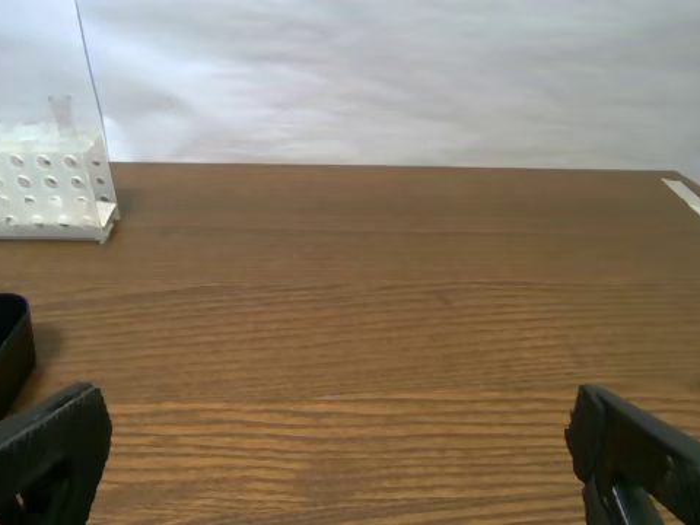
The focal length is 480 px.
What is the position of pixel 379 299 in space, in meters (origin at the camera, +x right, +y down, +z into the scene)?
(0.024, 0.031, 0.396)

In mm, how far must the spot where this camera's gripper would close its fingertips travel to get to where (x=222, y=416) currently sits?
216

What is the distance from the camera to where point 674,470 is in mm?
67

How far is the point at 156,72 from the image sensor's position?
1.768 feet

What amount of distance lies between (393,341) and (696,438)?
0.661ft

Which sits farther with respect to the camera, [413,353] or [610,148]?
[610,148]

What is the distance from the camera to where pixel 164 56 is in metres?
0.531

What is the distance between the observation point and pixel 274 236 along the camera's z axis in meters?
0.468

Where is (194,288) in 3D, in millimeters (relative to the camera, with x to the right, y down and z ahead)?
(-129, 21, 391)

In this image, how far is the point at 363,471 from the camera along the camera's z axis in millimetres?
266

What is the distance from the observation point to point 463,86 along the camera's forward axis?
0.590 meters

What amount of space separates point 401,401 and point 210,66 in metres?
0.438

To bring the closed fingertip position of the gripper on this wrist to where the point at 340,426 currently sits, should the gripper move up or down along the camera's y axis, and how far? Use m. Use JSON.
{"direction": "down", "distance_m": 0.070}

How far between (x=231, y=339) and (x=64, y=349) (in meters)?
0.114

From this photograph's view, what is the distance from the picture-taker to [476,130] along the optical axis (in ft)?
2.052

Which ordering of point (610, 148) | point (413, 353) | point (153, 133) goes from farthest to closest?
point (610, 148), point (153, 133), point (413, 353)

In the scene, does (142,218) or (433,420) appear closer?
(433,420)

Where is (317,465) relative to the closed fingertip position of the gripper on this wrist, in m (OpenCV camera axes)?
(-0.017, 0.085, 0.169)

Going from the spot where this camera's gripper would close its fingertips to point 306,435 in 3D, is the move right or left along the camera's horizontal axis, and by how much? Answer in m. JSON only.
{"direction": "left", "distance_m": 0.024}

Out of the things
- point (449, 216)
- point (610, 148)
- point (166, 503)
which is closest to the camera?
point (166, 503)

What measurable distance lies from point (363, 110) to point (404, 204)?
14.0 cm

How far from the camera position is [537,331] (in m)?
0.377

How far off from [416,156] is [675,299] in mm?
339

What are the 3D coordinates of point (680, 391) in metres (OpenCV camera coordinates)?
(0.231, 0.091, 0.335)

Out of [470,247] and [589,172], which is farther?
[589,172]

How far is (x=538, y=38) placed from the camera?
22.37 inches

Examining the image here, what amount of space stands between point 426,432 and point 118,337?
224mm
